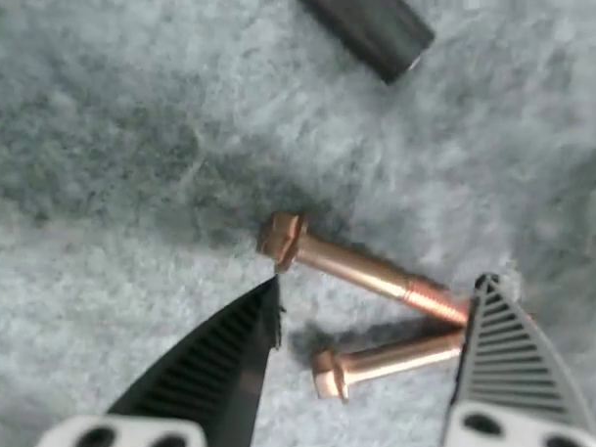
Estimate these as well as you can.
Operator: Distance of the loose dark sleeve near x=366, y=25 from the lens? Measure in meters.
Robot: 0.115 meters
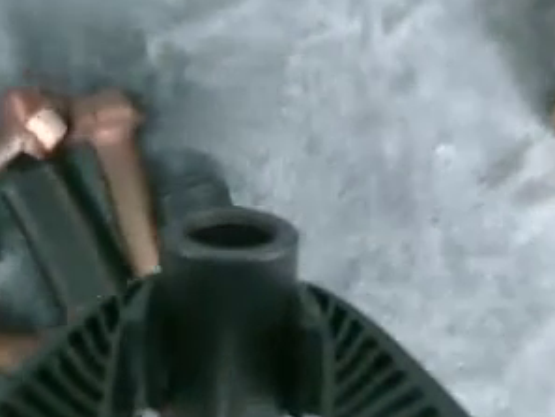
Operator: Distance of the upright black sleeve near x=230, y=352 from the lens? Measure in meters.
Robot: 0.115 meters
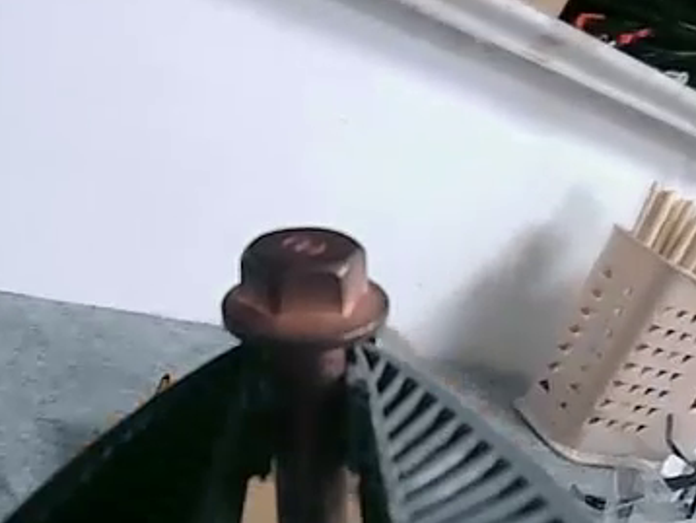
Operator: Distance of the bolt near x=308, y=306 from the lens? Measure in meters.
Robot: 0.116 meters
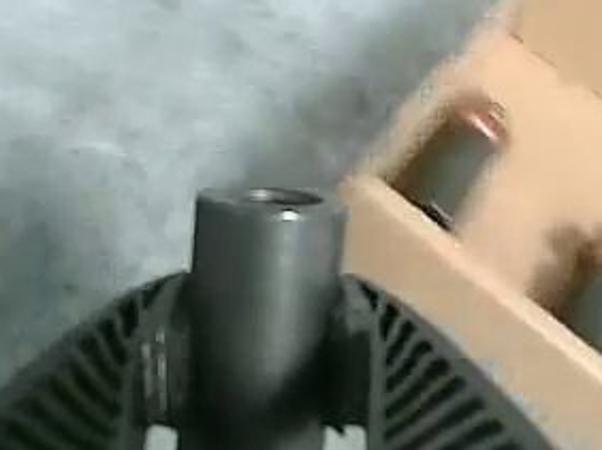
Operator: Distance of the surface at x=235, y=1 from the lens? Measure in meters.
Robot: 0.277 meters
